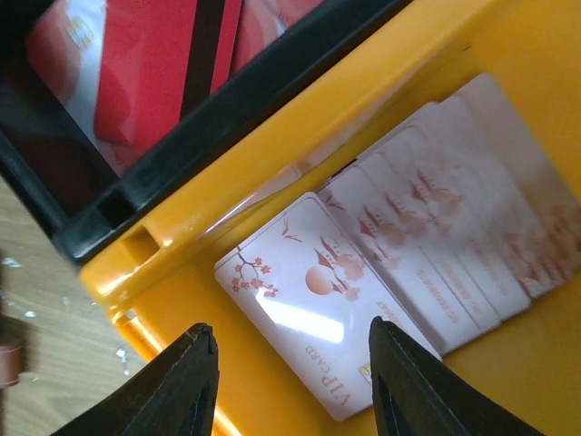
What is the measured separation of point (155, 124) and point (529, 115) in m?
0.146

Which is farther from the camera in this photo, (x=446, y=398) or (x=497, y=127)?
(x=497, y=127)

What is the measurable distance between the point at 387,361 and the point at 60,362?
170mm

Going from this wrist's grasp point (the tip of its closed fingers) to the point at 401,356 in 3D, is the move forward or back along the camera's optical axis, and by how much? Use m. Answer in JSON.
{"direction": "back", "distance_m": 0.023}

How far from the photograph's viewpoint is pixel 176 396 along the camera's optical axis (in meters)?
0.067

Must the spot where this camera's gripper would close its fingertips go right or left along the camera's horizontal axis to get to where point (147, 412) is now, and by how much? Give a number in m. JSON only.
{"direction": "left", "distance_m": 0.024}

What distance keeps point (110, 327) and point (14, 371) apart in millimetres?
52

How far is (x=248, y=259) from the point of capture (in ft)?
0.457

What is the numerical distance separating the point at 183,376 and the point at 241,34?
0.407ft

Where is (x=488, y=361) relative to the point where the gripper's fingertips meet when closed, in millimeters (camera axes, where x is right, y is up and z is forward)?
(75, -22, 39)

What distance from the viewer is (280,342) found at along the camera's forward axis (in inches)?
5.75

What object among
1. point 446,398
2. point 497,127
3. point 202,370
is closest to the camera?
point 446,398

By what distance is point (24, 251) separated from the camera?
0.169m

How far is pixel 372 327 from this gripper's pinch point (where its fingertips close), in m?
0.024

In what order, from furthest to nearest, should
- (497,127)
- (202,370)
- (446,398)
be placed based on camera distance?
(497,127) → (202,370) → (446,398)

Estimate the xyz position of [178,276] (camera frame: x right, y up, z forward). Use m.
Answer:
(-0.040, -0.020, 0.125)

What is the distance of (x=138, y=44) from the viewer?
0.144m

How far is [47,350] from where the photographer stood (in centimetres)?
17.5

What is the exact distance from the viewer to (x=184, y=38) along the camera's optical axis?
0.462ft

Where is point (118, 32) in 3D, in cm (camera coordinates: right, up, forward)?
(-7.1, 7.7, 14.4)

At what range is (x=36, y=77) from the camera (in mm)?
152

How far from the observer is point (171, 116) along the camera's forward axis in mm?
144

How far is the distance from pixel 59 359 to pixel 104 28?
0.512 ft

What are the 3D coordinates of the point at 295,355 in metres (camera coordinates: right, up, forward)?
(0.001, -0.056, 0.147)

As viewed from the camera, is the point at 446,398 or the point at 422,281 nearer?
the point at 446,398

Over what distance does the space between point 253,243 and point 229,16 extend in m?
0.089

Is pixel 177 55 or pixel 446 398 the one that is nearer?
pixel 446 398
